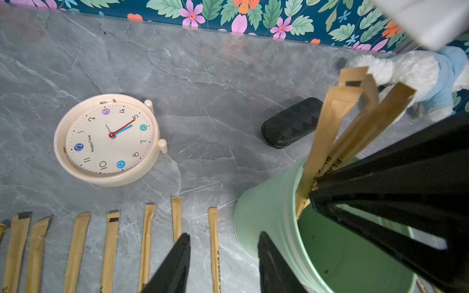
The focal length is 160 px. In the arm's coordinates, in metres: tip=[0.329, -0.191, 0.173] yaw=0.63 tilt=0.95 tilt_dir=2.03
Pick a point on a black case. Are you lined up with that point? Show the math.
Black case: at (292, 121)
Spot straight below the gripper: (201, 237)
Offset right in the image: about 0.150 m
Offset up in the image: about 0.177 m
Image right, in the arm's axes = (cos(yaw), sin(yaw)) = (cos(0.63), sin(0.63)) = (0.808, 0.589)
Image up, in the arm's axes = (-sin(yaw), cos(yaw)) = (-0.589, 0.808)
Move = offset right * image right + offset up * image up = 0.150 * (0.808, 0.589) + 0.177 * (-0.589, 0.808) = (0.017, 0.231) m
Target = tip + move = (0.329, -0.191) + (0.017, 0.231) = (0.346, 0.040) m
Length of the move = sqrt(0.017^2 + 0.231^2) = 0.232 m
Lined up (within 0.02 m)? 0.232 >= 0.02, so no
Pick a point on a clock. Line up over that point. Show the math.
Clock: at (109, 139)
Spot straight below the gripper: (201, 237)
Offset right in the image: about -0.137 m
Offset up in the image: about 0.114 m
Image right, in the arm's axes = (cos(yaw), sin(yaw)) = (cos(0.63), sin(0.63)) = (0.808, 0.589)
Image up, in the arm's axes = (-sin(yaw), cos(yaw)) = (-0.589, 0.808)
Move = offset right * image right + offset up * image up = -0.137 * (0.808, 0.589) + 0.114 * (-0.589, 0.808) = (-0.178, 0.011) m
Target = tip + move = (0.329, -0.191) + (-0.178, 0.011) = (0.151, -0.180) m
Length of the move = sqrt((-0.178)^2 + 0.011^2) = 0.178 m
Lined up already (within 0.02 m)? 0.178 >= 0.02, so no
